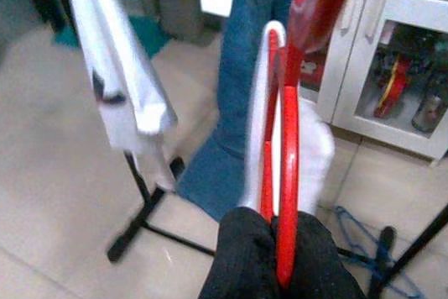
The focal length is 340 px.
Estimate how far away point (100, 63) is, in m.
0.423
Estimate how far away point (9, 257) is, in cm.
91.3
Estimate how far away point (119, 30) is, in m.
0.403
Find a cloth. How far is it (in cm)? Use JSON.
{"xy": [135, 107], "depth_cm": 47.3}
